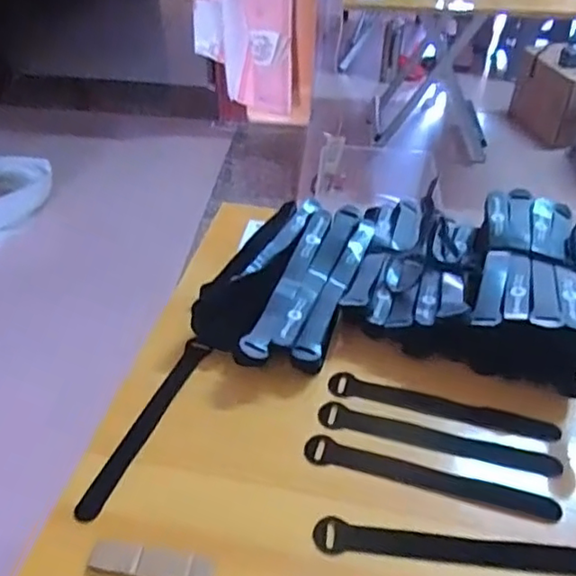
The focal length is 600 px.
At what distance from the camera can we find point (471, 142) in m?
1.935

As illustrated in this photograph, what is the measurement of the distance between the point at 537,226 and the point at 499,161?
1688mm

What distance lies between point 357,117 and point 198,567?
1849 millimetres

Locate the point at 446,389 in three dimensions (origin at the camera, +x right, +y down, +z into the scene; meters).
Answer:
(0.145, 0.093, 0.550)

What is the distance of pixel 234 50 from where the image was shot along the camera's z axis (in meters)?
1.801

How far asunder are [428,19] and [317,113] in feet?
1.508

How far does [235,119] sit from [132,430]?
5.562 feet

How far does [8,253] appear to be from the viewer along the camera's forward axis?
1467mm

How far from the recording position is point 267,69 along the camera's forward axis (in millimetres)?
1806

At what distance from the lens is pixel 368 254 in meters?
0.622

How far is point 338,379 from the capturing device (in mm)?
551

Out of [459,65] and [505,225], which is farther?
[459,65]

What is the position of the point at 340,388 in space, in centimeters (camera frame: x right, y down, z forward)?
(4.8, 9.1, 54.7)

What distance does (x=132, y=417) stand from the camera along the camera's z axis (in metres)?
0.512

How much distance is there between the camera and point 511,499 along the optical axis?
470 millimetres

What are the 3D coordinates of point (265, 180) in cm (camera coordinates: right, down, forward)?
(-6.7, -31.6, 176.4)

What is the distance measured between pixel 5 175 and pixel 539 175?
1641mm

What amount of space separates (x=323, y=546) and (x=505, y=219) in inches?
14.60

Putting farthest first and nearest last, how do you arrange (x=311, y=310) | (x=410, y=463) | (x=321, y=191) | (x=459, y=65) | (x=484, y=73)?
(x=484, y=73), (x=459, y=65), (x=321, y=191), (x=311, y=310), (x=410, y=463)

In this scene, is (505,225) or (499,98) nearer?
(505,225)

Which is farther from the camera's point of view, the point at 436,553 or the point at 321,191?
the point at 321,191

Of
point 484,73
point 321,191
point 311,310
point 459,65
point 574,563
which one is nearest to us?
point 574,563

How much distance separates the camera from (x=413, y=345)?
0.574 meters
